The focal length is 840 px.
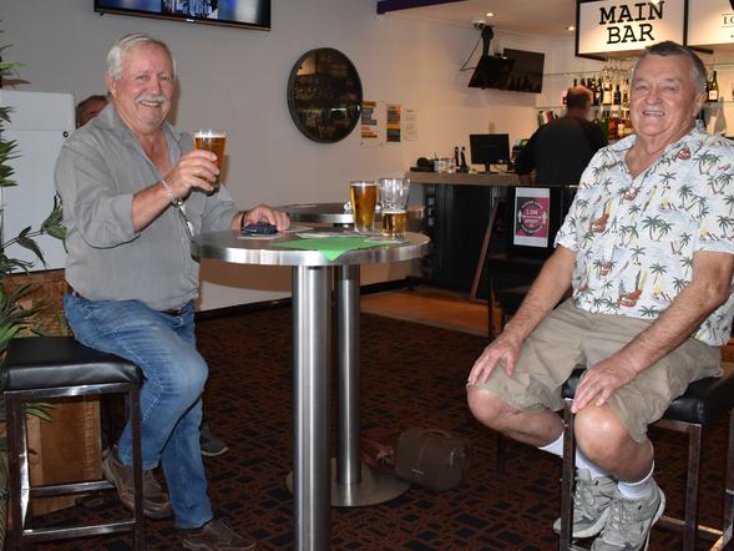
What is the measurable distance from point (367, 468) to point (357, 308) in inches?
25.2

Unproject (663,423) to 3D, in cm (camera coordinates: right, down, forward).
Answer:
(73, 37, 208)

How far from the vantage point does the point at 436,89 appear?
25.6 feet

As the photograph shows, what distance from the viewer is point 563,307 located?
8.01 ft

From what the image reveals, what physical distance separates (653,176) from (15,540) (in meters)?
1.94

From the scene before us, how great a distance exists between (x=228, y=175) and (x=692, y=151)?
4.40 meters

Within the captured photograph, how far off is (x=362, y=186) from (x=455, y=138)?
5938mm

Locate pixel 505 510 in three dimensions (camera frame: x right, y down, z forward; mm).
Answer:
(472, 800, 2880)

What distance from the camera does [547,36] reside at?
29.0 feet

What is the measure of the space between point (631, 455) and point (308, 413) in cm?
81

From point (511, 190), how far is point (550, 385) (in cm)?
222

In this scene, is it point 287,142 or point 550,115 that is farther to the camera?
point 550,115

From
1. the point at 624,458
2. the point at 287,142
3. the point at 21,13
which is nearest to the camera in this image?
the point at 624,458

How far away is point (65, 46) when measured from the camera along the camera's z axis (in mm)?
5252

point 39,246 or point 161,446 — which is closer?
point 161,446

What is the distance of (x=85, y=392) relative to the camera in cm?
218

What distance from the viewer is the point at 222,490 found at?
3041 millimetres

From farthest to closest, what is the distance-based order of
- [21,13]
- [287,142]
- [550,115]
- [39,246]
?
[550,115] > [287,142] > [21,13] > [39,246]

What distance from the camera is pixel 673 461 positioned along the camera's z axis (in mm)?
3263

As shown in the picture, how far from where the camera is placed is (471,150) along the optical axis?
24.5 feet

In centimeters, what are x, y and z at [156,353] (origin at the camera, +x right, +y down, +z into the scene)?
(-57, 21, 230)

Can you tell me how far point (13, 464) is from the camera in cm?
219

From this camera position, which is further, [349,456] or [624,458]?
[349,456]
